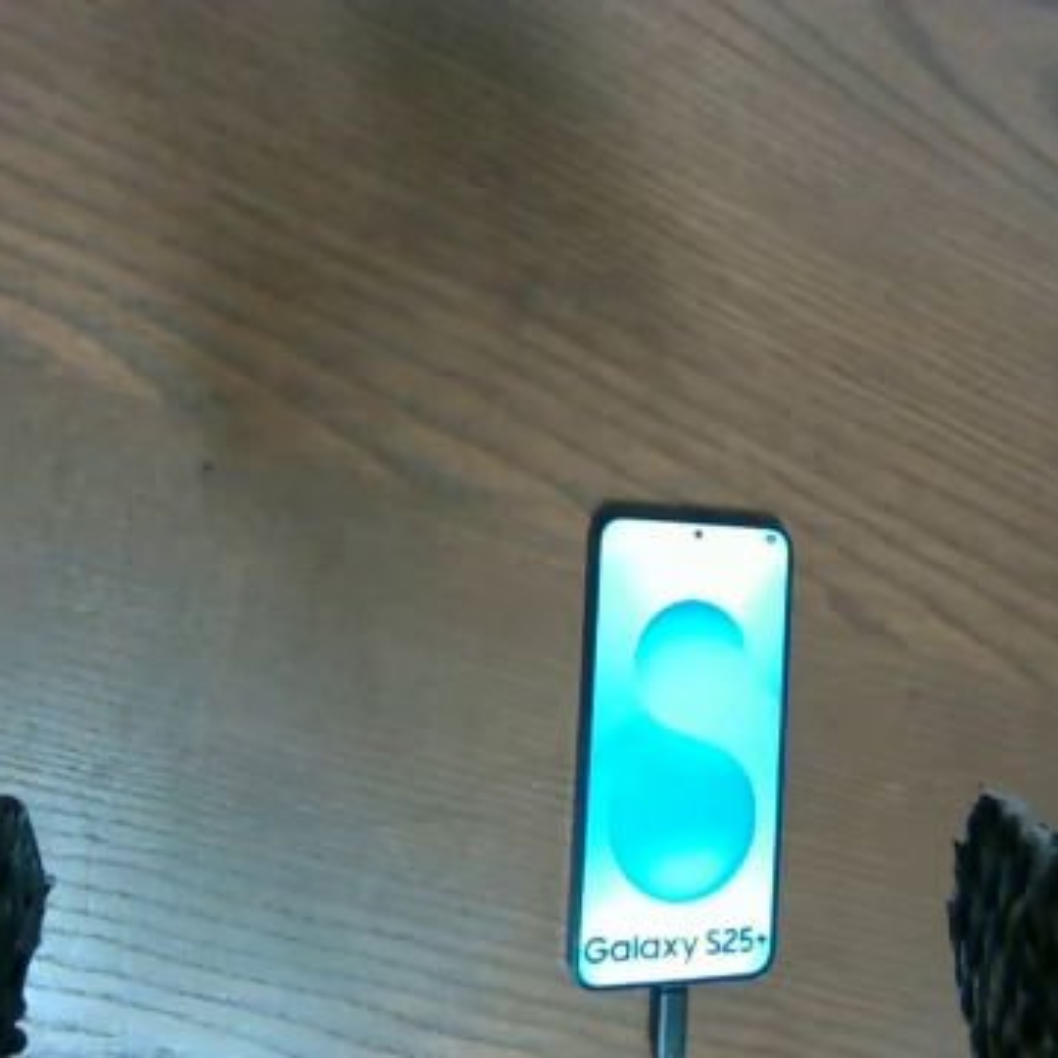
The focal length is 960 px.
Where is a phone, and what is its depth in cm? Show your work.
Pixel: (689, 562)
Opposite edges: (669, 983), (693, 511)
Size in the image = √((693 − 669)² + (983 − 511)²) = 473 px
Real size ≈ 15.8 cm
Depth = focal length × real size ÷ size in the image = 960 × 15.8 ÷ 473 = 32.1 cm
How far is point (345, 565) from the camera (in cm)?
29.8
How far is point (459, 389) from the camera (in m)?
0.31
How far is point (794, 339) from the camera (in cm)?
35.1
